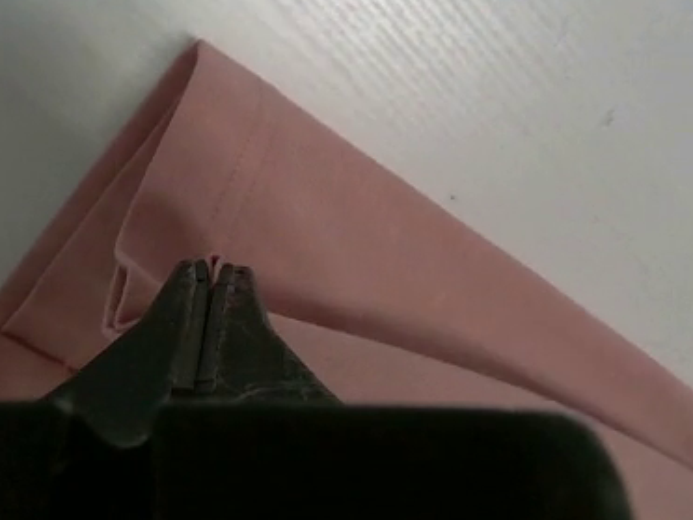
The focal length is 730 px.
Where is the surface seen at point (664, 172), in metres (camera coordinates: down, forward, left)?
(-0.028, 0.241, -0.098)

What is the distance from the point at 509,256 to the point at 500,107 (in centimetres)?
4.8

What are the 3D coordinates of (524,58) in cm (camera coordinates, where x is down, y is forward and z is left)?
(-5.8, 21.4, -5.0)

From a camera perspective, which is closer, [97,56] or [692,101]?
[97,56]

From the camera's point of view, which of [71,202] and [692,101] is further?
[692,101]

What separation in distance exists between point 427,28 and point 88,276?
0.12m

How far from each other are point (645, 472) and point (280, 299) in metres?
0.15

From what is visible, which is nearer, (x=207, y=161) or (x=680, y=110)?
(x=207, y=161)

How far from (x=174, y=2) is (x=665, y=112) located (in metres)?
0.15

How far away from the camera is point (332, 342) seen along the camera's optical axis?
0.23m

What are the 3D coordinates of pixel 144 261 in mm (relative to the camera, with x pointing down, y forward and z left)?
(1, 200, 56)

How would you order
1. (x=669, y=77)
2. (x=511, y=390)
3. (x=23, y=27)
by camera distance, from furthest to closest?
(x=511, y=390) > (x=669, y=77) > (x=23, y=27)

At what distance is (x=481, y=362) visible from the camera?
248mm

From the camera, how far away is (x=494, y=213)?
0.23 metres

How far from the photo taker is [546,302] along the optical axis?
248 mm

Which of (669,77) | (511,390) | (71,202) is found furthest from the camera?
(511,390)

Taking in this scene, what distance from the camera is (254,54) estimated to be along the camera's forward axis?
0.19 meters

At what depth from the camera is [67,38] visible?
17.9 cm

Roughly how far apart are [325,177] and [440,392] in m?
0.08

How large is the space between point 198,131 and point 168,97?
1.2 cm

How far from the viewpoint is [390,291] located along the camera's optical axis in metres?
0.23

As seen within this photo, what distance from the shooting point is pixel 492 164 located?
8.86 inches

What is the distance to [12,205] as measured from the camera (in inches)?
7.60
